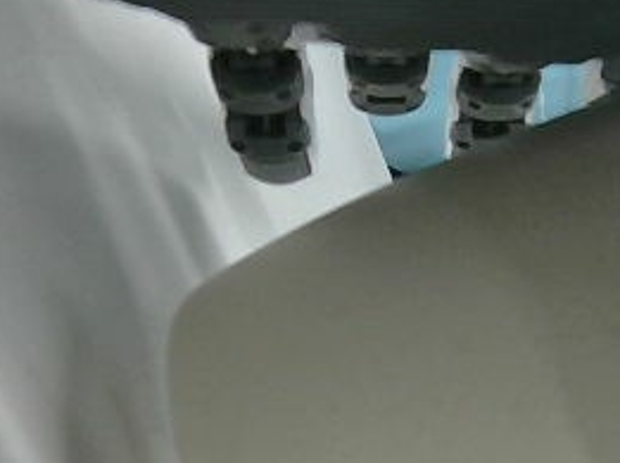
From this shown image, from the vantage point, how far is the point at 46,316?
170 millimetres

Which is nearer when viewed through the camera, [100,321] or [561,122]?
[561,122]

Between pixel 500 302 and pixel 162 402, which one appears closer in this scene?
pixel 500 302

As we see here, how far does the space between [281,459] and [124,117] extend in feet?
0.397

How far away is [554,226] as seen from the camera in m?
0.112

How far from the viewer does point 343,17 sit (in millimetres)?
94

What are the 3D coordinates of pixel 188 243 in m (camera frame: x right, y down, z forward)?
(-0.026, 0.003, 0.241)

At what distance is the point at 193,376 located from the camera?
0.439 feet

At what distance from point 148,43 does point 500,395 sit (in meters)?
0.169

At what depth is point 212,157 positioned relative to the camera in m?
0.279

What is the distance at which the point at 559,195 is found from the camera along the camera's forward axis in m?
0.114

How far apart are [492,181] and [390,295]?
0.017 m

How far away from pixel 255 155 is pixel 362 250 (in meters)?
0.048

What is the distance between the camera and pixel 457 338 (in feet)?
0.376

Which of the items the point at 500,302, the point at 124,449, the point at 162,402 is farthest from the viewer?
the point at 162,402

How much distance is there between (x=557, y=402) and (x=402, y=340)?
1.8 cm

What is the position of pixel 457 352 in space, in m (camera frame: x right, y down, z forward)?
(0.016, 0.013, 0.115)

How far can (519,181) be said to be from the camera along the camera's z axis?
0.386ft

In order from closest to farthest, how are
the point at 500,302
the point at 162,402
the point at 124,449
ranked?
the point at 500,302, the point at 124,449, the point at 162,402

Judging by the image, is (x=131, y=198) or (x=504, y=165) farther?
(x=131, y=198)

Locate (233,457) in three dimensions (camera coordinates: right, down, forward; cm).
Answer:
(-0.9, 2.7, 12.9)

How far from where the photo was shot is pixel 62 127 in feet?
0.654
